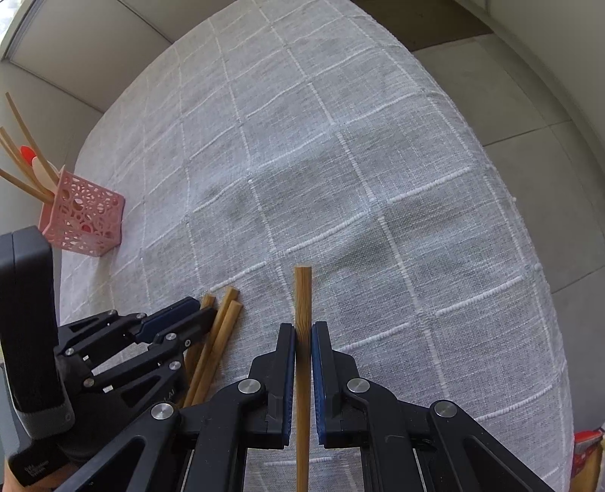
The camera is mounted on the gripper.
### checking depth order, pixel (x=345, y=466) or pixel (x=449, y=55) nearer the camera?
pixel (x=345, y=466)

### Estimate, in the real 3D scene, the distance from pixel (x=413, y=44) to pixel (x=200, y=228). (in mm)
606

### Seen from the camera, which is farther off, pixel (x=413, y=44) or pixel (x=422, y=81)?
pixel (x=413, y=44)

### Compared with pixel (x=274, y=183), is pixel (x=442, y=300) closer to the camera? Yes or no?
Yes.

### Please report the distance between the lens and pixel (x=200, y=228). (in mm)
182

